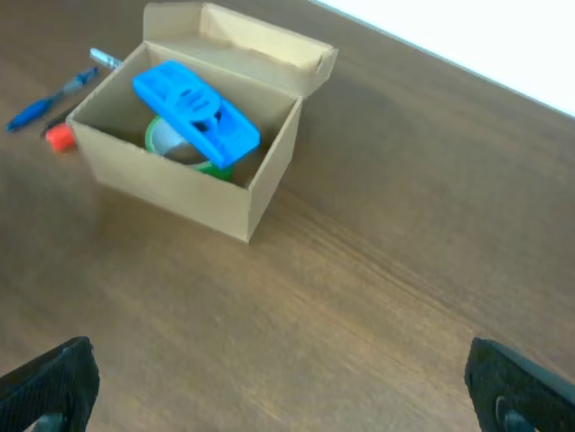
what depth is the point at column 394, row 276 at
Give it in centimeters. Return JSON.
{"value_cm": 42.9}
How far is the point at column 397, row 321 away from the point at column 490, row 244? Give it in centimeters. Return JSON.
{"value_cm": 16.2}
I need to know: is the point at column 397, row 321 nearer the camera than the point at column 490, row 244 is? Return JSON.
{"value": true}
